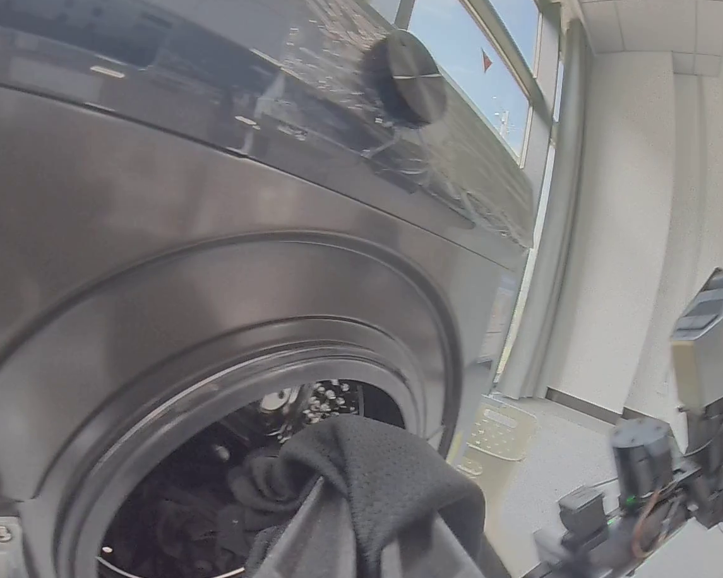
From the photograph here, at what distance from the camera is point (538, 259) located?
2.014m

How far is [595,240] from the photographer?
2.020 metres

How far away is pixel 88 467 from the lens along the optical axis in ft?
0.364

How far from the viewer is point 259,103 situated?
0.404 feet

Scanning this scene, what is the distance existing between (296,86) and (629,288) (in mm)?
2573

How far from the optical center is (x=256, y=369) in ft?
0.548

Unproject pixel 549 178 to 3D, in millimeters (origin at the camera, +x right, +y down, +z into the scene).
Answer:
(1289, -757, 1999)

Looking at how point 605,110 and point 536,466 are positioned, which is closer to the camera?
point 536,466

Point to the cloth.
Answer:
(384,472)

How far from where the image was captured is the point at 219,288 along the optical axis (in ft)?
0.468

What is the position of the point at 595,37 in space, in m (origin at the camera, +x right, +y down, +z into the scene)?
(1.906, -2.044, 1.895)

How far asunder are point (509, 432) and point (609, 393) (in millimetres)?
1636

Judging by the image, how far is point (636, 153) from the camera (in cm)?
185.1

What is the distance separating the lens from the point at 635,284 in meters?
1.865

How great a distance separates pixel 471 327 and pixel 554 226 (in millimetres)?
2063

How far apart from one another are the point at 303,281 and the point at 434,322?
14.3 centimetres

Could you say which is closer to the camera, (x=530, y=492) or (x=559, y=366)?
(x=530, y=492)

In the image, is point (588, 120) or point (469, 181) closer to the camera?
point (469, 181)
